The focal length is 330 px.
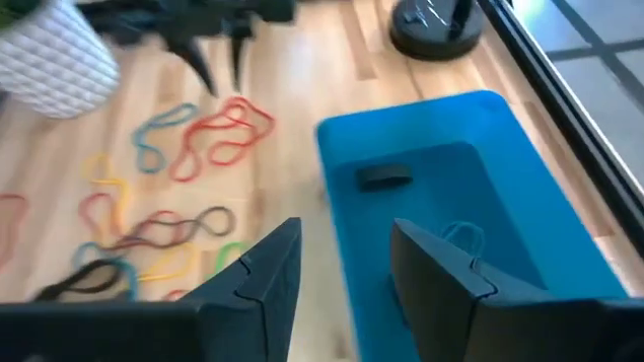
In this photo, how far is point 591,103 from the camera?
58.45 inches

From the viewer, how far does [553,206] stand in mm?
274

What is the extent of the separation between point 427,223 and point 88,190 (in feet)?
1.263

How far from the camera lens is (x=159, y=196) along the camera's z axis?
373 mm

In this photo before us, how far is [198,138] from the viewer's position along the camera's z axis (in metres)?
0.412

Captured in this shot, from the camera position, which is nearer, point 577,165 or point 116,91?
point 577,165

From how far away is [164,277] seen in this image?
12.73 inches

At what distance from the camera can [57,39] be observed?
1.253 feet

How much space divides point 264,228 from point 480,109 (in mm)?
254

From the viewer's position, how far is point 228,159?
15.40 inches

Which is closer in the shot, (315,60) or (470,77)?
(470,77)

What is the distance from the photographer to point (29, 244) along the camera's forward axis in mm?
354

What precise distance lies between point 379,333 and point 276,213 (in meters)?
0.152

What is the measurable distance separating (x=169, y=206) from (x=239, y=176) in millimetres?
83

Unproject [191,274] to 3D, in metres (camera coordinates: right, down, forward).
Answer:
(-0.128, 0.091, 0.323)

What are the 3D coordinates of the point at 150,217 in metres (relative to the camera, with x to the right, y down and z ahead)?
(-0.187, 0.040, 0.359)

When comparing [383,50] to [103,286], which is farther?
[383,50]

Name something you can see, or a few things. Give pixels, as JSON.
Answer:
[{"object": "dark band", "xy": [383, 175]}]
